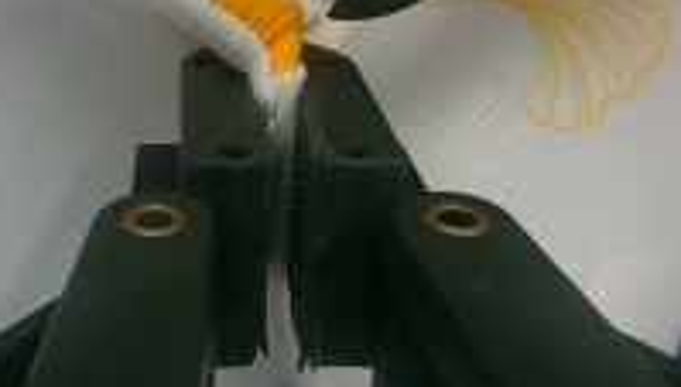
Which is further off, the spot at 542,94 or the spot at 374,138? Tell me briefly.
Farther: the spot at 542,94
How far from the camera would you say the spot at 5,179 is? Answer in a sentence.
The spot at 5,179 sits about 11.2 cm away.
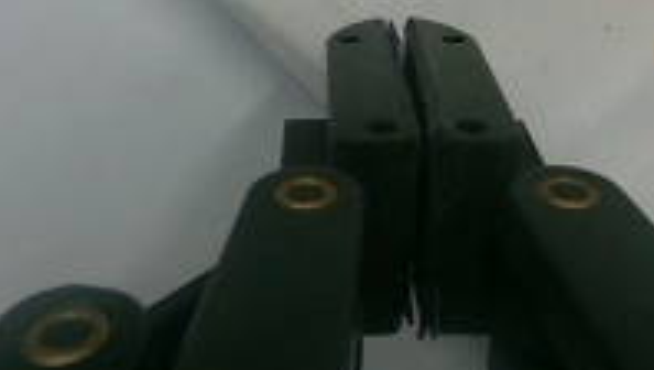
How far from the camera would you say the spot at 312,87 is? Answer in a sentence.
The spot at 312,87 sits about 11.9 cm away.
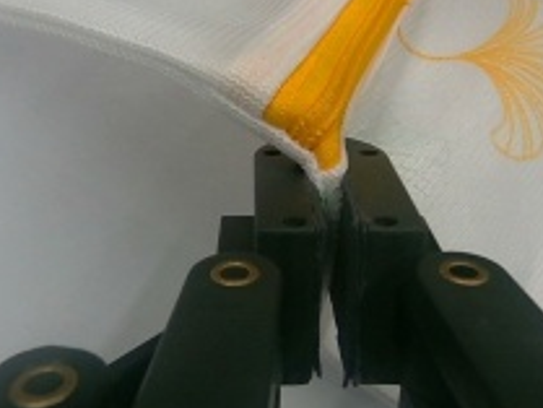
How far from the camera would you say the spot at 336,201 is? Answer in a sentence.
The spot at 336,201 sits about 9.4 cm away.
